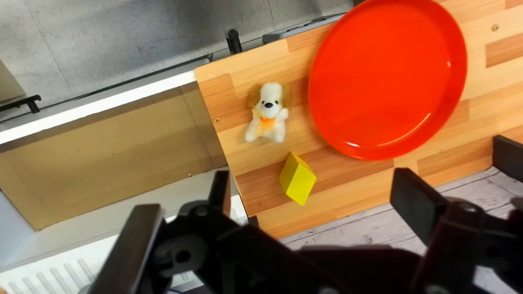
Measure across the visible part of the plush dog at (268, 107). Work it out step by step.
Real size ≈ 5.8 cm
Opposite edges: (266, 136), (270, 82)
Size in pixels = √((270 − 266)² + (136 − 82)²) = 54 px
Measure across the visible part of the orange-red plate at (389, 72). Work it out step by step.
Real size ≈ 17.8 cm
Opposite edges: (309, 80), (464, 80)
Size in pixels = 464 − 309 = 155 px
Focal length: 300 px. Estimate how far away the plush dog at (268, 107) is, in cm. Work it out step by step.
Distance = focal length × real size ÷ size in pixels = 300 × 5.8 ÷ 54 = 32.2 cm
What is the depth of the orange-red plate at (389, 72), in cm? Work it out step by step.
Distance = focal length × real size ÷ size in pixels = 300 × 17.8 ÷ 155 = 34.5 cm
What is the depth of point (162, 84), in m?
0.332
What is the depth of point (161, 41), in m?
0.809
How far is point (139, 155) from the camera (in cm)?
43.9
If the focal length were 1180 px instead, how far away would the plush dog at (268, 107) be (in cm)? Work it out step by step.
Distance = focal length × real size ÷ size in pixels = 1180 × 5.8 ÷ 54 = 126.7 cm
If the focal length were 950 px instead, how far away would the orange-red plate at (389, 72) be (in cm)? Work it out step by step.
Distance = focal length × real size ÷ size in pixels = 950 × 17.8 ÷ 155 = 109.1 cm
